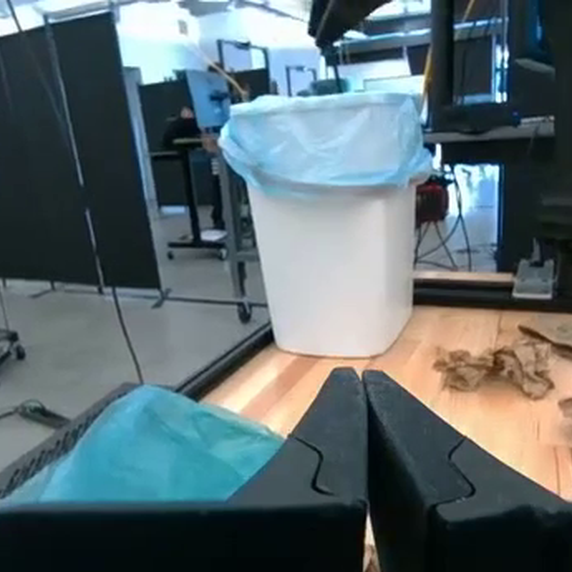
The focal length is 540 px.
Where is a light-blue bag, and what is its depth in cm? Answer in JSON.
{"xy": [304, 143], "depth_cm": 52.9}
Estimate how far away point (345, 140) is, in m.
0.52
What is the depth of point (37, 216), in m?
3.62
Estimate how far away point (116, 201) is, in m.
3.36
